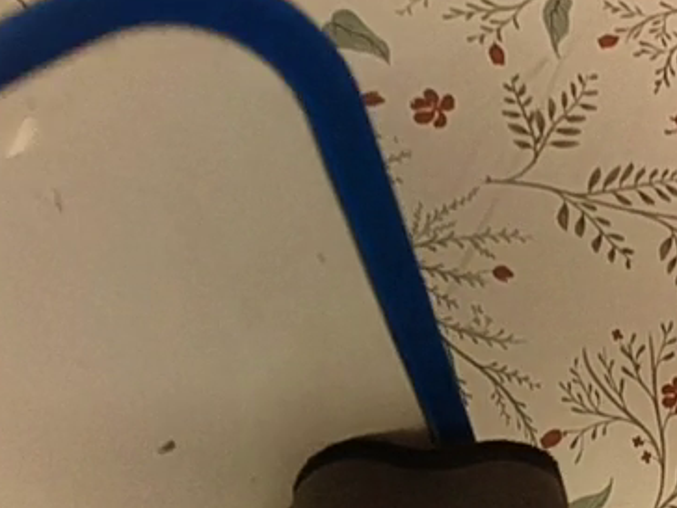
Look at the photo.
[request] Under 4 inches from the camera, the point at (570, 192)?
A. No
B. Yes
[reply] A. No
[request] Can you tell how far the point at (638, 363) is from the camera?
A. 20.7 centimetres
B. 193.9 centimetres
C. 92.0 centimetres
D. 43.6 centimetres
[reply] A. 20.7 centimetres
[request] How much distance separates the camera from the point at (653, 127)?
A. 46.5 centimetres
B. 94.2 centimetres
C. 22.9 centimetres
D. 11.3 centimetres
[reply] C. 22.9 centimetres
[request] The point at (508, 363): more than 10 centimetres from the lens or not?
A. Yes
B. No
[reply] A. Yes
